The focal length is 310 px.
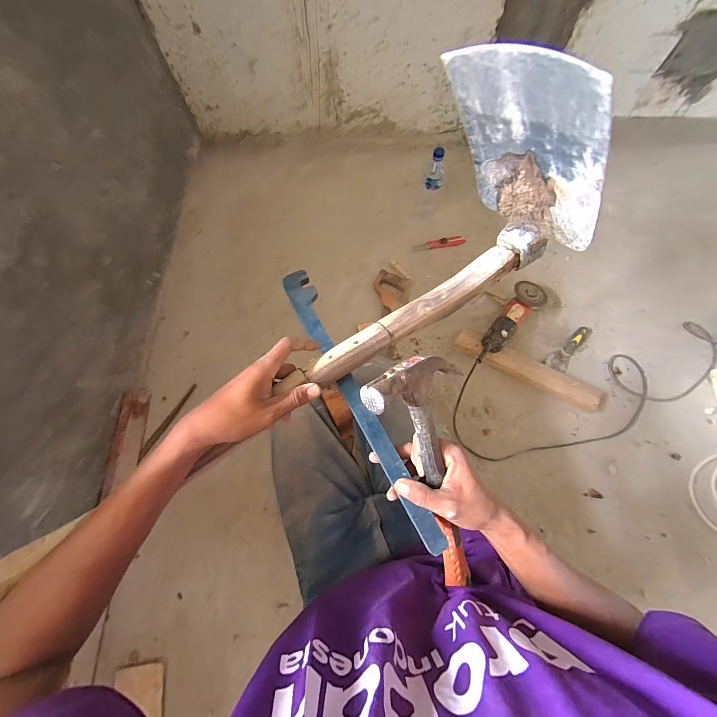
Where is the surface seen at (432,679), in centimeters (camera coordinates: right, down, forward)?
(6.1, 26.6, 25.4)

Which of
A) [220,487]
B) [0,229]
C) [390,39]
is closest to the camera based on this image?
[0,229]

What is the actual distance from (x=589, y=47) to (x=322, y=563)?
1494 millimetres

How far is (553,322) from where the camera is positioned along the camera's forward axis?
3.084 ft

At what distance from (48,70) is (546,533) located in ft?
4.81

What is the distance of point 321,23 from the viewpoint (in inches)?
34.44

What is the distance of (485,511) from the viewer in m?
0.33

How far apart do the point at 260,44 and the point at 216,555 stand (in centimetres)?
143.7

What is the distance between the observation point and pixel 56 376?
0.64 meters

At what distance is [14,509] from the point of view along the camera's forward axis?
56.0cm

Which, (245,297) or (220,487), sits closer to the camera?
(220,487)

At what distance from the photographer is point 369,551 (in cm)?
47.9

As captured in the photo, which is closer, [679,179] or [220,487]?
[220,487]

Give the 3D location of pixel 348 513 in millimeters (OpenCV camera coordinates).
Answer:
(-17, 260, 514)

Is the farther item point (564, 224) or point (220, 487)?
point (220, 487)

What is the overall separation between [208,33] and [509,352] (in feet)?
4.21

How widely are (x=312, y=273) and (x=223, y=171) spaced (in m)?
0.52

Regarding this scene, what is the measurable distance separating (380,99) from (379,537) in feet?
4.31

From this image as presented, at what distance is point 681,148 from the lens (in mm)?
1007

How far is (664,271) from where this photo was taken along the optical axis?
1.04 m

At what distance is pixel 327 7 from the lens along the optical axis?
2.765ft

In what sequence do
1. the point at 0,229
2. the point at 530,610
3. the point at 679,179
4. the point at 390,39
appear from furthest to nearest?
the point at 679,179 → the point at 390,39 → the point at 0,229 → the point at 530,610

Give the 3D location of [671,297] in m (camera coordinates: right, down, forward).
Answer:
(0.972, -0.189, 0.952)
